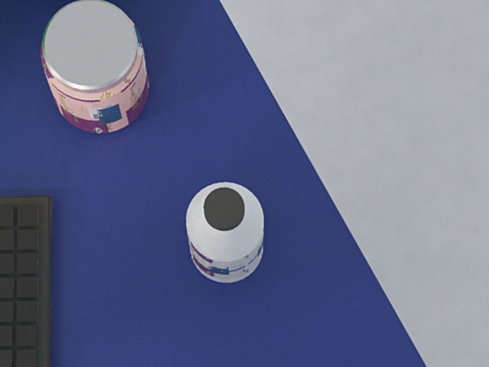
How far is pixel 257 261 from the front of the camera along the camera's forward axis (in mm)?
1538

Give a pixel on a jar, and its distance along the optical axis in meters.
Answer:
[95, 66], 1.464 meters

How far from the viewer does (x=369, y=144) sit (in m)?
2.250

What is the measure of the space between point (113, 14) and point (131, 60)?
38 mm

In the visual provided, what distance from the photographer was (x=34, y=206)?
1.545 meters

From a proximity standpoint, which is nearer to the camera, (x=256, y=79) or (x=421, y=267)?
(x=256, y=79)

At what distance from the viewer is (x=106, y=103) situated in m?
1.493

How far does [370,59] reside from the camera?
227.4cm

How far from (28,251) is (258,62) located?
78.2 centimetres

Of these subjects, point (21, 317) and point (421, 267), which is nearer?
point (21, 317)

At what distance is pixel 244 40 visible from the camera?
2280mm

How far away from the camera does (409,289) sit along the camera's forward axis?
2.211 metres

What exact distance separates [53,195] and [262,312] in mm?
191

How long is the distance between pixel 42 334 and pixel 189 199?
15.9 cm

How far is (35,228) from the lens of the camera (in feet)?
5.066

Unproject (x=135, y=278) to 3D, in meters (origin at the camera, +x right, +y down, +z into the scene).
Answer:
(-0.086, 0.075, 1.549)

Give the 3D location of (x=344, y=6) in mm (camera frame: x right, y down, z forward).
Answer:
(116, -206, 2290)

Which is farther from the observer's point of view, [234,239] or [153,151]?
[153,151]
